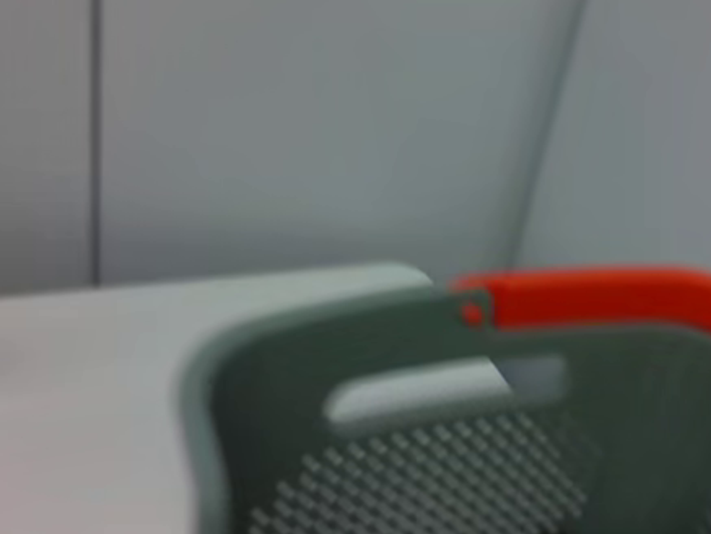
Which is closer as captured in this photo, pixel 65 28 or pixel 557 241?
pixel 65 28

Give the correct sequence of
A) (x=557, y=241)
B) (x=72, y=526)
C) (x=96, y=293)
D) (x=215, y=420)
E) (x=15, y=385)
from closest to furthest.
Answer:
(x=215, y=420), (x=72, y=526), (x=15, y=385), (x=96, y=293), (x=557, y=241)

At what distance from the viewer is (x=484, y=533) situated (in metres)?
0.46

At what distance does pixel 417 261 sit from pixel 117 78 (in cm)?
27.5

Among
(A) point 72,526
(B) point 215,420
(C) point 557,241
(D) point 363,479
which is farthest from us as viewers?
(C) point 557,241

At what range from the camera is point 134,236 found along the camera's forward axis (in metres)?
0.71

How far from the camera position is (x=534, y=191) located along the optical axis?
782 mm

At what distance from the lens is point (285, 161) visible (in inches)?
27.78

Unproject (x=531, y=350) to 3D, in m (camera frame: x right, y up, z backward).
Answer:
(0.073, -0.035, -0.404)

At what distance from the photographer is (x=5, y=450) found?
0.54 metres

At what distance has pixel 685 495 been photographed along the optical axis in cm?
45.8

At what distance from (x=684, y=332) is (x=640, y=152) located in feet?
0.84

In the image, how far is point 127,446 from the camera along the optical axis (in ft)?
1.80

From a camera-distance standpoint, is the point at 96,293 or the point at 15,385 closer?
the point at 15,385

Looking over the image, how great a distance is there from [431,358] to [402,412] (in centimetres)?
3.7

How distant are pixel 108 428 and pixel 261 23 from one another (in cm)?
27.0

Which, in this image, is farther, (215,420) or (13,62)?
(13,62)

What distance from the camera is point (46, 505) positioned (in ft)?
1.67

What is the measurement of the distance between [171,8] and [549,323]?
0.34 metres

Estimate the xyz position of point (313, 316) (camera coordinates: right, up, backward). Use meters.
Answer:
(-0.015, -0.018, -0.353)

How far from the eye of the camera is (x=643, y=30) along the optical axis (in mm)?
638

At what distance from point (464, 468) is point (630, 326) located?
95mm

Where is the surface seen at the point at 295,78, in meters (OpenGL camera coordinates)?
(-0.040, 0.127, -0.670)
